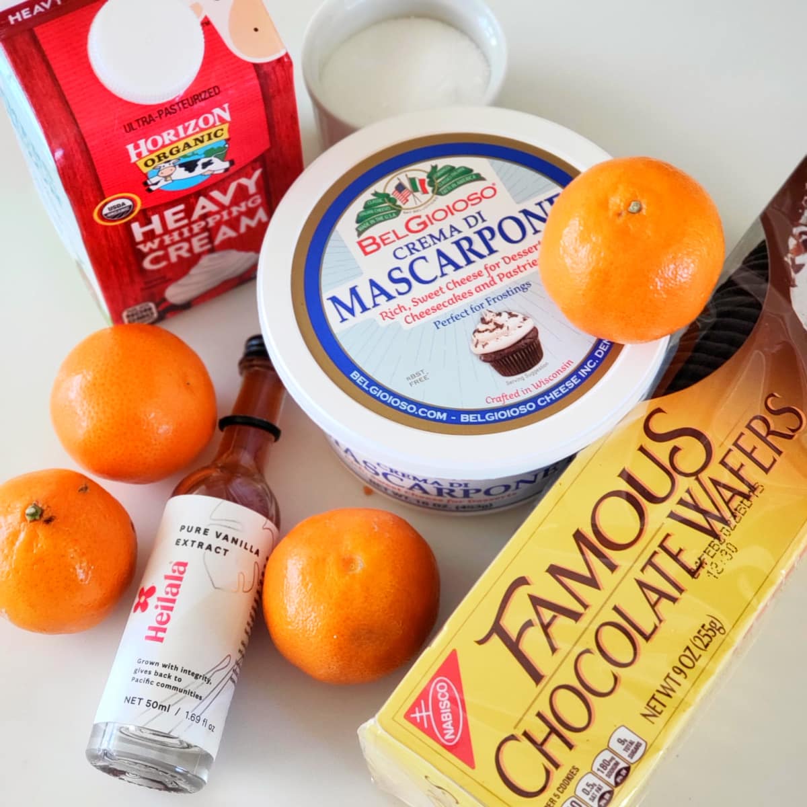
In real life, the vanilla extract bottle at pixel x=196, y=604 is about 12.9 cm long.
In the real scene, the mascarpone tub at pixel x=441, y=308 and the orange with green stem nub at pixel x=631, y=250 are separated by 6.7 cm, point to point.
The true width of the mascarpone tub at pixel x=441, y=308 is 11.9 cm.
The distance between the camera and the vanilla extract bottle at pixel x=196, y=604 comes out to 38.8 cm.
